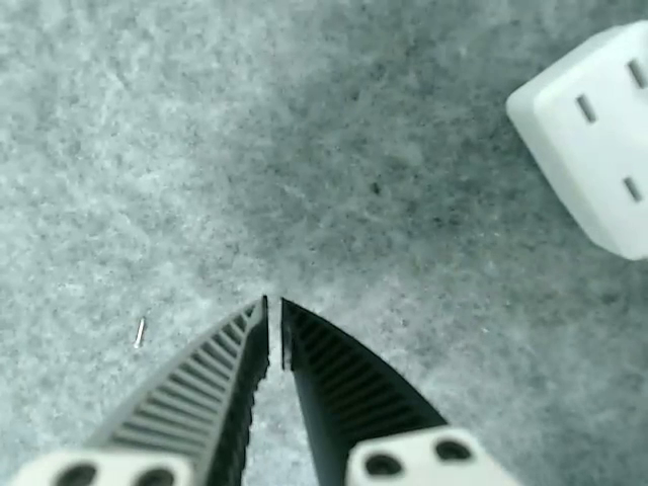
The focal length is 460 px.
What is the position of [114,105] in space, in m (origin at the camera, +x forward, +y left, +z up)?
(0.124, 0.056, 0.035)

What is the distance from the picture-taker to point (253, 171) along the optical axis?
0.411ft

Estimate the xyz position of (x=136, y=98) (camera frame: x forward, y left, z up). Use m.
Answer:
(0.123, 0.050, 0.037)

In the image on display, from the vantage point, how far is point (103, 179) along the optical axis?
5.13 inches

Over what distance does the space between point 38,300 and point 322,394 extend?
103 mm

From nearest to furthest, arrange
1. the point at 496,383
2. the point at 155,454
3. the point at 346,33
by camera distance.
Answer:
the point at 155,454 < the point at 346,33 < the point at 496,383

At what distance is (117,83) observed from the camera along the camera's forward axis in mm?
122

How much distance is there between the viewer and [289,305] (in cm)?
12.0

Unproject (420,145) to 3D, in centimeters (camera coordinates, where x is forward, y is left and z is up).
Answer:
(11.9, -2.5, 2.4)

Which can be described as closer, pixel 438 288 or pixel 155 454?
pixel 155 454

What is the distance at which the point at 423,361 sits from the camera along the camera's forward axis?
13.8 centimetres

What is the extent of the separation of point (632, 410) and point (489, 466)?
0.326ft

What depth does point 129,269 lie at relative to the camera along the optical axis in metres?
0.138

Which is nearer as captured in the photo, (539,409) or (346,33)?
(346,33)

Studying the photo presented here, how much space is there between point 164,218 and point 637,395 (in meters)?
0.150

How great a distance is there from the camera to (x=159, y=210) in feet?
0.431

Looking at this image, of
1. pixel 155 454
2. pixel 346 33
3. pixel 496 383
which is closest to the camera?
pixel 155 454

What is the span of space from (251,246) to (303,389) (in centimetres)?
4.7

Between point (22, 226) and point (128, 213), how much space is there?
0.034m

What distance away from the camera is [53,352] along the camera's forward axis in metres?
0.149

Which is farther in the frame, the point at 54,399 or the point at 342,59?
the point at 54,399

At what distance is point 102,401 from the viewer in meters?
0.153
